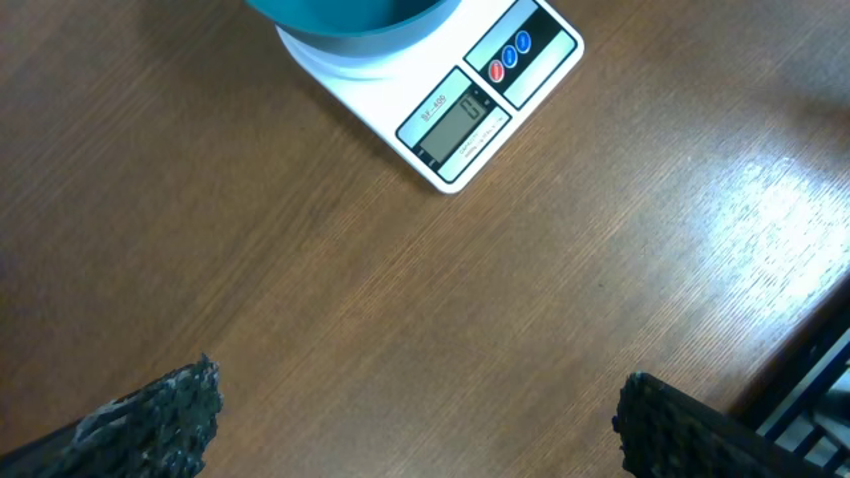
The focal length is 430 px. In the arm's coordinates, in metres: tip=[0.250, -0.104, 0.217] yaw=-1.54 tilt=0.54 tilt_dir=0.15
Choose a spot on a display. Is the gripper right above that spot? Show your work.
Display: at (468, 112)
Going straight down, the gripper lands at: (445, 309)
Gap right in the image ≈ 0.016 m
Gap up in the image ≈ 0.143 m
Image right, in the arm's axes = (cos(yaw), sin(yaw)) = (cos(-1.54), sin(-1.54)) = (0.031, -1.000)
Image up, in the arm's axes = (-sin(yaw), cos(yaw)) = (1.000, 0.031)
Move = gap right × image right + gap up × image up = 0.016 × (0.031, -1.000) + 0.143 × (1.000, 0.031) = (0.143, -0.012) m
New position = tip + move = (0.250, -0.104) + (0.143, -0.012) = (0.393, -0.116) m
Length of the move = √(0.143² + (-0.012)²) = 0.144 m
Lined up (within 0.02 m)? 0.144 ≥ 0.02, so no
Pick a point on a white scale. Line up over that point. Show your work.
White scale: at (444, 94)
Going straight down, the gripper lands at: (445, 309)
Gap right in the image ≈ 0.000 m
Gap up in the image ≈ 0.154 m
Image right, in the arm's axes = (cos(yaw), sin(yaw)) = (cos(-1.54), sin(-1.54)) = (0.031, -1.000)
Image up, in the arm's axes = (-sin(yaw), cos(yaw)) = (1.000, 0.031)
Move = gap right × image right + gap up × image up = 0.000 × (0.031, -1.000) + 0.154 × (1.000, 0.031) = (0.154, 0.005) m
New position = tip + move = (0.250, -0.104) + (0.154, 0.005) = (0.404, -0.099) m
Length of the move = √(0.154² + 0.005²) = 0.154 m
Lined up before the move (within 0.02 m)? 0.154 ≥ 0.02, so no
